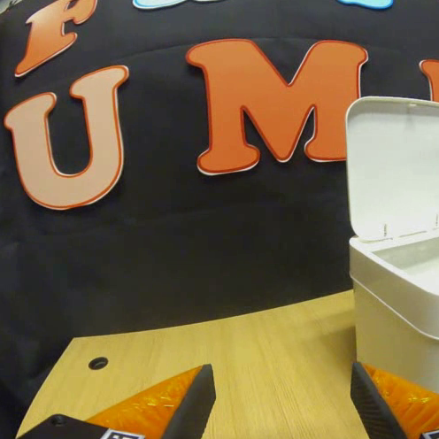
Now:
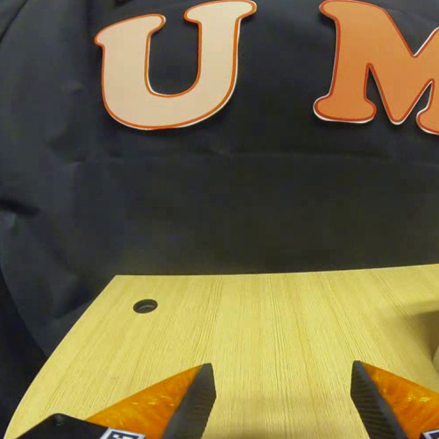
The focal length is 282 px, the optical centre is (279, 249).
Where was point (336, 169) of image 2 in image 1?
[233, 218]
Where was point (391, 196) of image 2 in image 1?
[297, 232]
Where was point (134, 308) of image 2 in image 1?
[90, 366]
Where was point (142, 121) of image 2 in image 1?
[57, 202]
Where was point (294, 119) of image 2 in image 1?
[184, 178]
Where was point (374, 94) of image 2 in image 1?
[255, 136]
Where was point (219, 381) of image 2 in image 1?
hidden
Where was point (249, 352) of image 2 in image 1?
hidden
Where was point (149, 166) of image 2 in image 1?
[72, 241]
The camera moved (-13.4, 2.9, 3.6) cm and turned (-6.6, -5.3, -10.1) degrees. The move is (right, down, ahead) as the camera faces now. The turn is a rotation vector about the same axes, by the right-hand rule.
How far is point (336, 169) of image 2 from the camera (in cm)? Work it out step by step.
Match in image 1: (233, 218)
Lens distortion: too large to triangulate
Estimated depth ≈ 52.9 cm
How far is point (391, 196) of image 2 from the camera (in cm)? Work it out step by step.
Match in image 1: (297, 232)
Lens distortion: too large to triangulate
Estimated depth ≈ 56.9 cm
